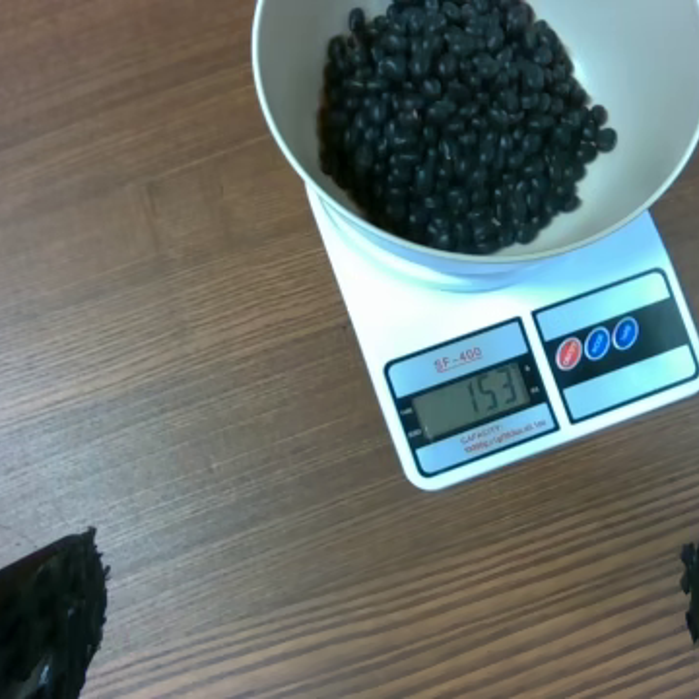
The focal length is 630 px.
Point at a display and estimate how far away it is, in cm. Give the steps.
Position in the image: (451, 408)
Opposite edges: (420, 420), (522, 381)
Size in the image = √((522 - 420)² + (420 - 381)²) = 109 px
Physical size ≈ 5.0 cm
Depth = focal length × physical size / size in the image = 630 × 5.0 / 109 = 28.9 cm
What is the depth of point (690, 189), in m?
0.33
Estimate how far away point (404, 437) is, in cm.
28.6
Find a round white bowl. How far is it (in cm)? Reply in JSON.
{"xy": [635, 41], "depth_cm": 26.4}
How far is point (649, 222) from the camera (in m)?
0.30
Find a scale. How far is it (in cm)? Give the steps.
Position in the image: (523, 358)
Opposite edges: (361, 345), (662, 243)
Size in the image = √((662 - 361)² + (345 - 243)²) = 318 px
Physical size ≈ 15.1 cm
Depth = focal length × physical size / size in the image = 630 × 15.1 / 318 = 29.9 cm
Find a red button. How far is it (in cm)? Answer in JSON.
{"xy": [571, 348], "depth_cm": 29.3}
